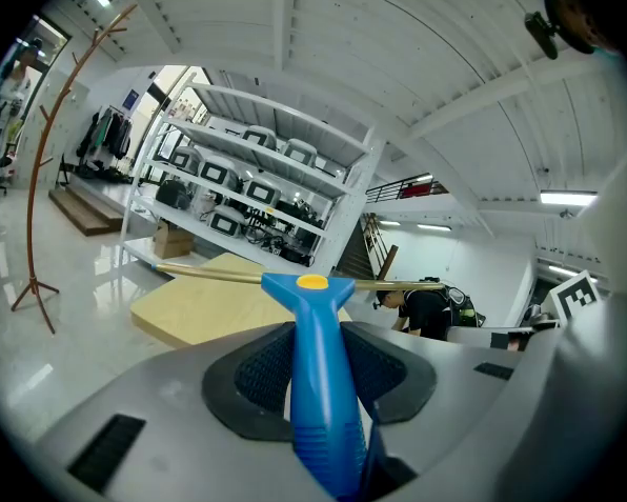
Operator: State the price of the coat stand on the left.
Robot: Can't tell from the photo.
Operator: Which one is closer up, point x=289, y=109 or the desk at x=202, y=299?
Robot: desk at x=202, y=299
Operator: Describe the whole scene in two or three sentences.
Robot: A wide-angle, tilted view shows a bright indoor space with a white ceiling, a shiny pale floor and a white shelving unit full of equipment. In the foreground a gripper holds a tool in front of a light wooden surface. A coat stand is on the left, and a person in dark clothing is bending over on the right.
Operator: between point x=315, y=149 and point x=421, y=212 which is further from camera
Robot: point x=421, y=212
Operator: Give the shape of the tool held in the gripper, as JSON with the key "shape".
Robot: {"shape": "T-shaped"}
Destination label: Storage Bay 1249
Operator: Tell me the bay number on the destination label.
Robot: The bay number is 1249.
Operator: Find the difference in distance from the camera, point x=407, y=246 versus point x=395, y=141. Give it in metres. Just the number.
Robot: 3.42
